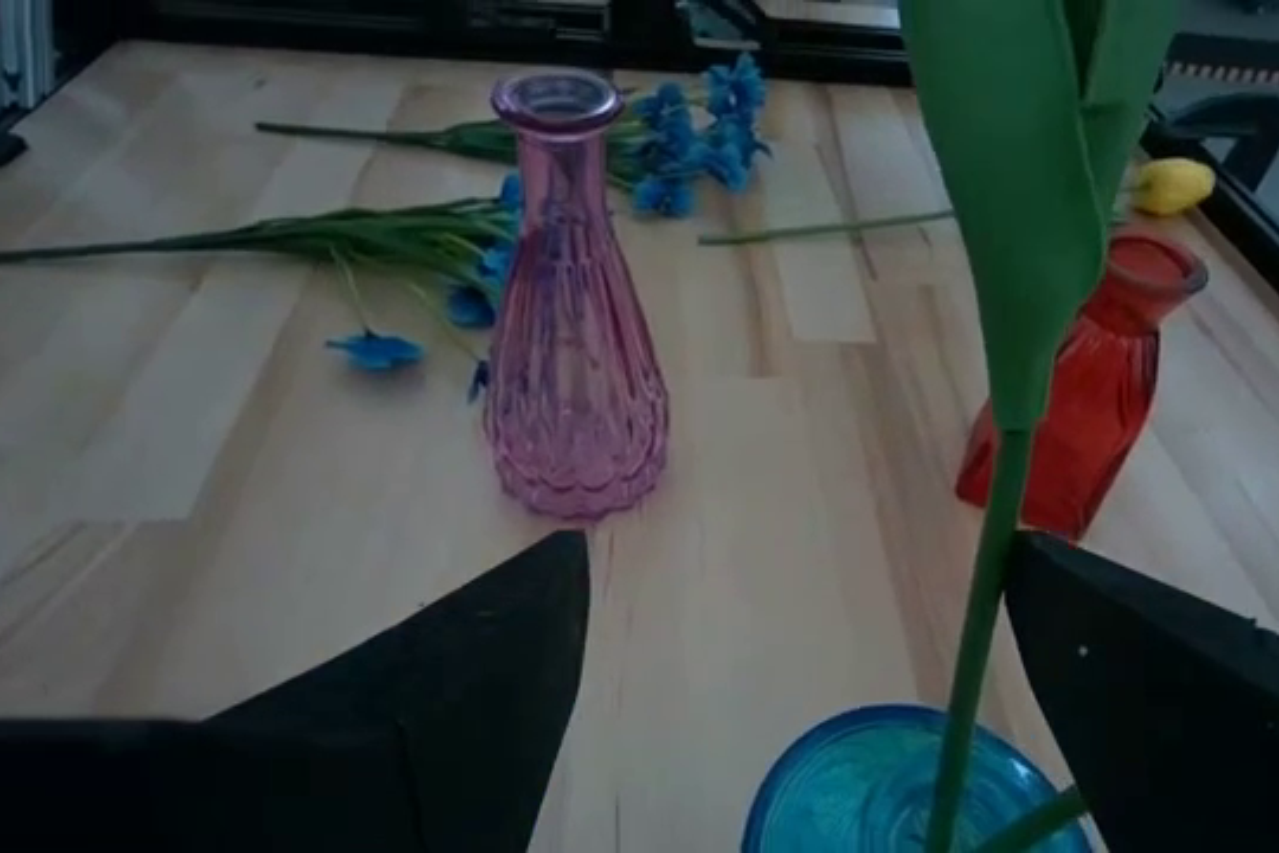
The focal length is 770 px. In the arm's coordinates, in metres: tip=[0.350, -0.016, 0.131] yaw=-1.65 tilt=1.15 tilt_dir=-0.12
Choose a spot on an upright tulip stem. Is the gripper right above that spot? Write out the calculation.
Upright tulip stem: pixel (1012, 311)
Where the gripper would land: (761, 751)
Error right in the image ~ 0.020 m
Error up in the image ~ 0.011 m
Image right, in the arm's axes = (cos(yaw), sin(yaw)) = (cos(-1.65), sin(-1.65)) = (-0.079, -0.997)
Image up, in the arm's axes = (-sin(yaw), cos(yaw)) = (0.997, -0.079)
Move = error right * image right + error up * image up = 0.020 * (-0.079, -0.997) + 0.011 * (0.997, -0.079) = (0.009, -0.021) m
Goal = tip + move = (0.350, -0.016) + (0.009, -0.021) = (0.359, -0.037) m
Length of the move = sqrt(0.009**2 + (-0.021)**2) = 0.023 m
Lined up (within 0.02 m)? 0.023 >= 0.02, so no
